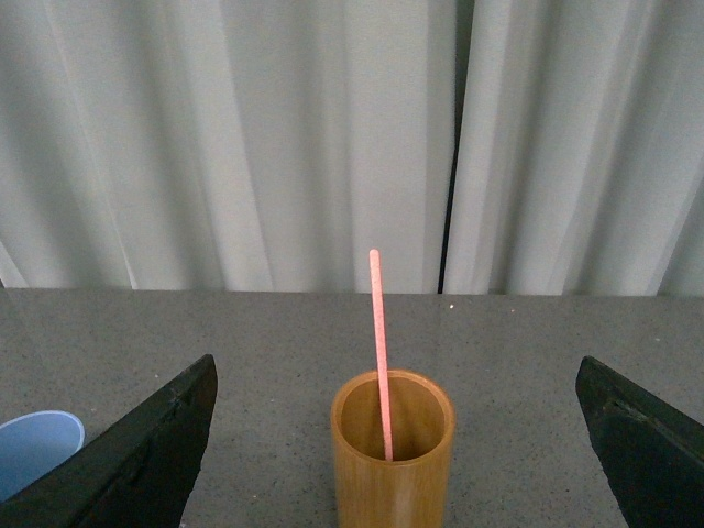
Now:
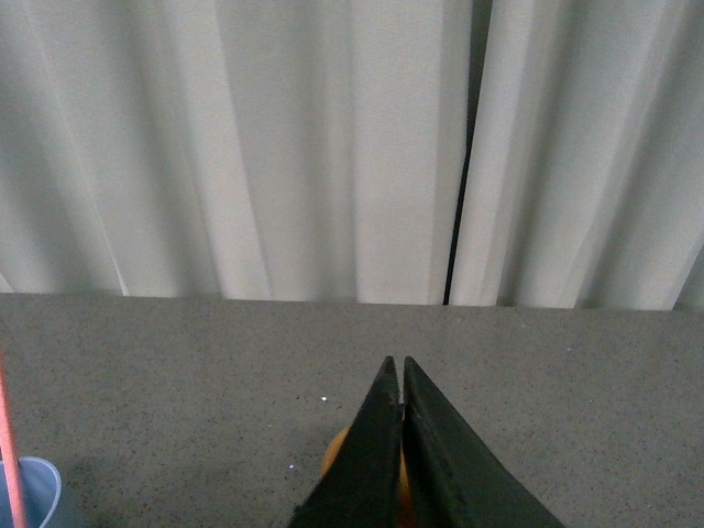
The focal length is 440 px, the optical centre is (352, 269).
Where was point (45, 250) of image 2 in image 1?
[59, 246]
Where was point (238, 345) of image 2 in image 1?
[242, 331]
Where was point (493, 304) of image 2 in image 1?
[484, 292]
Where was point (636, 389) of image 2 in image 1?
[619, 365]
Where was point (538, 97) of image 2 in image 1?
[519, 93]
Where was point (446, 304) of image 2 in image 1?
[440, 292]
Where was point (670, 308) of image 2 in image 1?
[654, 294]
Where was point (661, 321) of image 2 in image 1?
[645, 305]
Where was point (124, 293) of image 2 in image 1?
[134, 286]
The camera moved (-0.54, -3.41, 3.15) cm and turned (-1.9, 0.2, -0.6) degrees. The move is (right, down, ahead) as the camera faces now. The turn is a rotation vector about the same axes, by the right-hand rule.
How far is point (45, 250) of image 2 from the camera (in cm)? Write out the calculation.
Same point in image 1: (59, 246)
Lens distortion: small
Without the rotation = (59, 246) rotated by (1.9, -0.2, 0.6) degrees = (56, 228)
Parallax in y = 228 − 250 = -22 px
Pixels from centre = 228 − 269 = -41 px
Depth = (focal length × move down − pixels from centre × move ahead) / parallax = (440 × (-3.41) − (-41) × 3.15) / (-22) = (-1500.4 − (-129.15)) / (-22) = -1371.25 / (-22) = 62.3 cm
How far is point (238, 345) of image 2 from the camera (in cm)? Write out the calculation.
Same point in image 1: (242, 331)
Lens distortion: small
Without the rotation = (242, 331) rotated by (1.9, -0.2, 0.6) degrees = (240, 315)
Parallax in y = 315 − 345 = -30 px
Pixels from centre = 315 − 269 = 46 px
Depth = (focal length × move down − pixels from centre × move ahead) / parallax = (440 × (-3.41) − 46 × 3.15) / (-30) = (-1500.4 − 144.9) / (-30) = -1645.3 / (-30) = 54.8 cm
